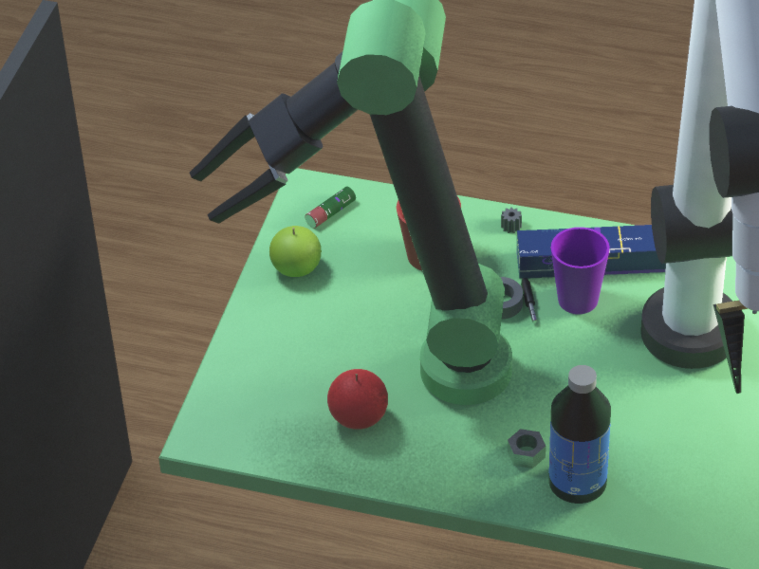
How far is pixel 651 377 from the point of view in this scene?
9.118ft

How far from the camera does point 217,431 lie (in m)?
2.742

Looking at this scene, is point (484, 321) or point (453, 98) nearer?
point (484, 321)

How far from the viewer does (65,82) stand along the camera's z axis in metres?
3.056

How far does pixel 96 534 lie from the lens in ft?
11.499

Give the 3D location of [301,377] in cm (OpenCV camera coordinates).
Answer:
(-9.3, 11.0, 279.6)

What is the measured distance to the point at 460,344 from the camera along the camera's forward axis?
2.694 metres

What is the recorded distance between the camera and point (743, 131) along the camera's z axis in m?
2.264

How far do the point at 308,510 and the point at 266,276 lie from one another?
0.713 meters

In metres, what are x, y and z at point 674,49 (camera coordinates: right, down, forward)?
(0.530, -0.422, 4.256)

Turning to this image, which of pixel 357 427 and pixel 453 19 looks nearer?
pixel 357 427

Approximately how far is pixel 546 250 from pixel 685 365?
0.230m

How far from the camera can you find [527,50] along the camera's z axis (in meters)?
4.267

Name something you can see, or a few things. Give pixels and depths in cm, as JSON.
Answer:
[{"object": "battery", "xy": [330, 207], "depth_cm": 297.2}, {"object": "gear", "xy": [511, 220], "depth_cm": 294.3}]

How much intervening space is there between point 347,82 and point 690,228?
18.13 inches

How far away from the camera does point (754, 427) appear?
8.927 ft

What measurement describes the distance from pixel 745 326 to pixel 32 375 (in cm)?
94.5
